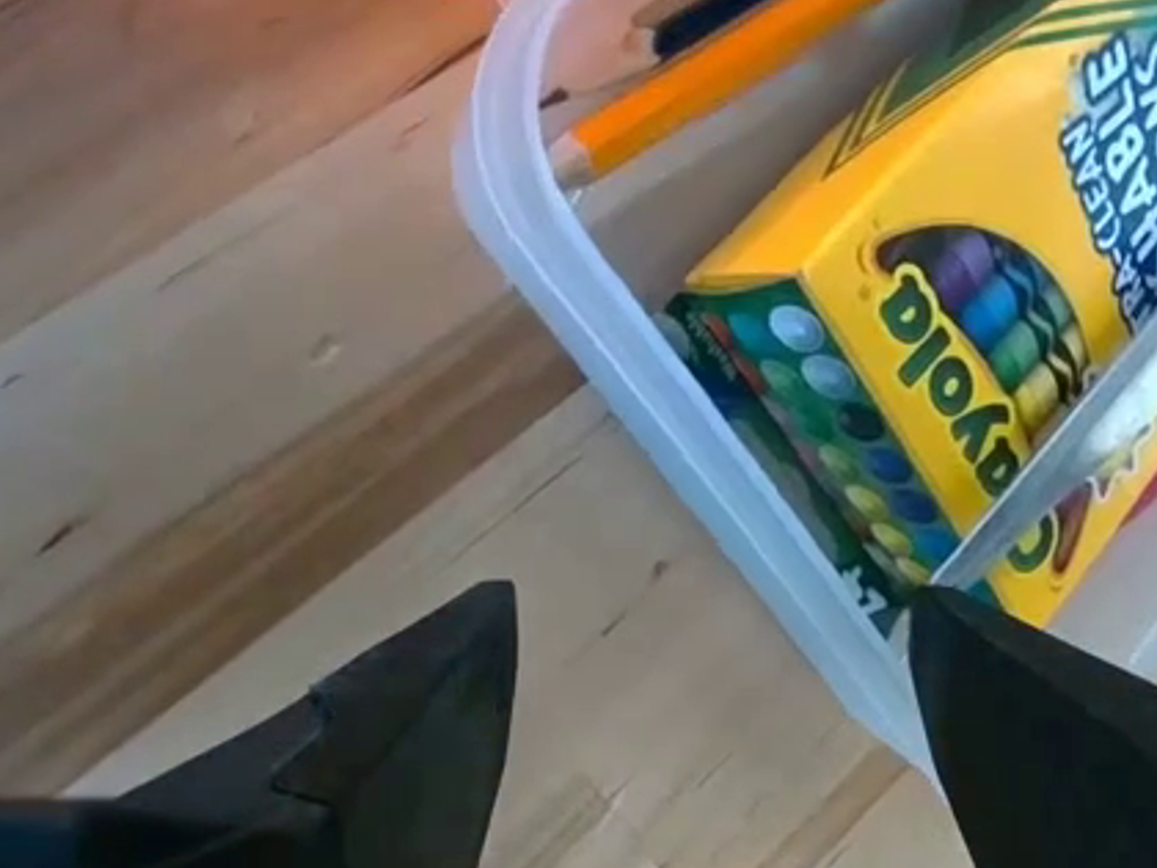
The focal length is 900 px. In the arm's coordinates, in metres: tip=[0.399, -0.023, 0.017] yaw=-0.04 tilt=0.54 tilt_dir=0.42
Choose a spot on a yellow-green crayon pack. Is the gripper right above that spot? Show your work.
Yellow-green crayon pack: at (929, 287)
Spot straight below the gripper: (622, 578)
Error right in the image ≈ 0.029 m
Error up in the image ≈ 0.042 m
Image right, in the arm's axes = (cos(yaw), sin(yaw)) = (cos(-0.04), sin(-0.04)) = (0.999, -0.040)
Image up, in the arm's axes = (-sin(yaw), cos(yaw)) = (0.040, 0.999)
Move = error right · image right + error up · image up = 0.029 · (0.999, -0.040) + 0.042 · (0.040, 0.999) = (0.031, 0.041) m
Target = tip + move = (0.399, -0.023) + (0.031, 0.041) = (0.430, 0.018) m
Distance to move = √(0.031² + 0.041²) = 0.051 m
Lined up (within 0.02 m)? 0.051 ≥ 0.02, so no
